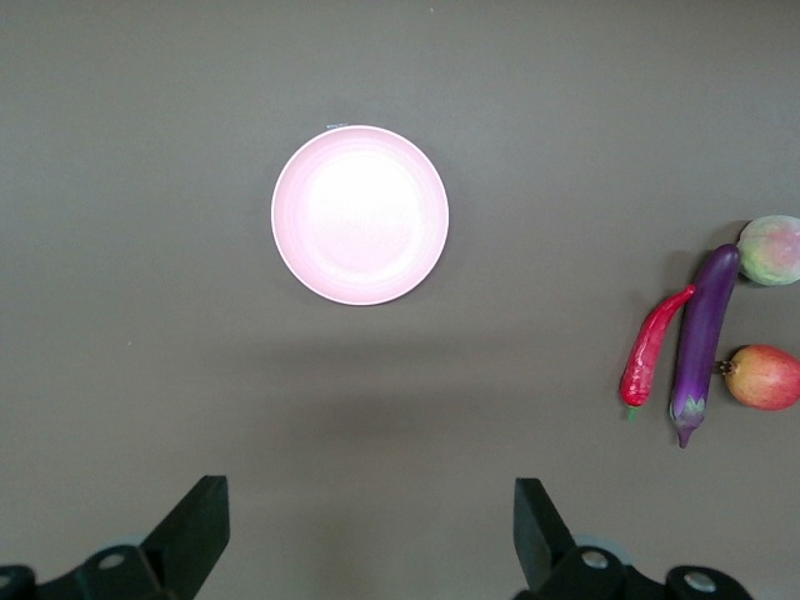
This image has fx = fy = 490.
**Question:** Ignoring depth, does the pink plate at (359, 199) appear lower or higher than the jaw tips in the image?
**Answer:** higher

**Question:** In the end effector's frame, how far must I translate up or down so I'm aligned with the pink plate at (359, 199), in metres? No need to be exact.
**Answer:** up: 0.15 metres

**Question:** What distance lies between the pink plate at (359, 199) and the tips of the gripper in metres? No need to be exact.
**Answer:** 0.44 metres

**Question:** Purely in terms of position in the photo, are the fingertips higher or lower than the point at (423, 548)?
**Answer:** higher

